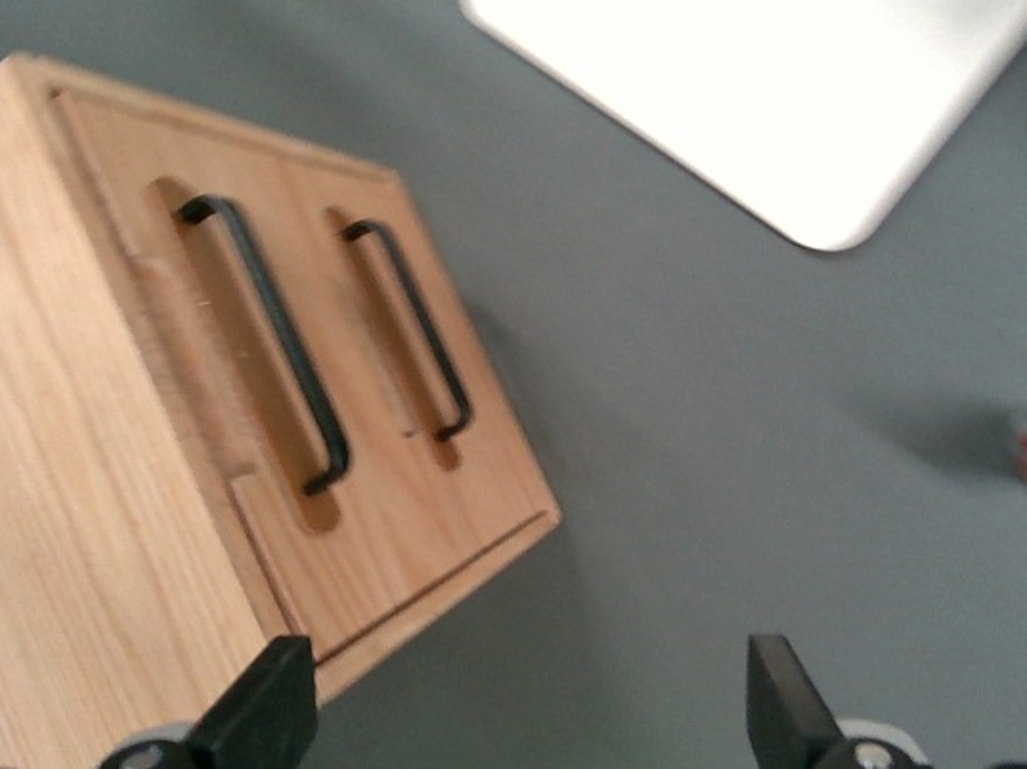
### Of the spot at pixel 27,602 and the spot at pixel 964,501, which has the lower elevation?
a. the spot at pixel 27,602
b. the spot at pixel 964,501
b. the spot at pixel 964,501

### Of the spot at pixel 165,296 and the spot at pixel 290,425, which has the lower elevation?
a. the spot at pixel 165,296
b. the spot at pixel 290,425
b. the spot at pixel 290,425

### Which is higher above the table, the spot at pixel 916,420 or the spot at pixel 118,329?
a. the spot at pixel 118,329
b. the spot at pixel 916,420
a. the spot at pixel 118,329

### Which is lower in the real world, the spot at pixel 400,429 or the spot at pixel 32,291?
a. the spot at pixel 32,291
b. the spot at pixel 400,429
b. the spot at pixel 400,429

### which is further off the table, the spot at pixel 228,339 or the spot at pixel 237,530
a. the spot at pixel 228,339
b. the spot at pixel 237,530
b. the spot at pixel 237,530

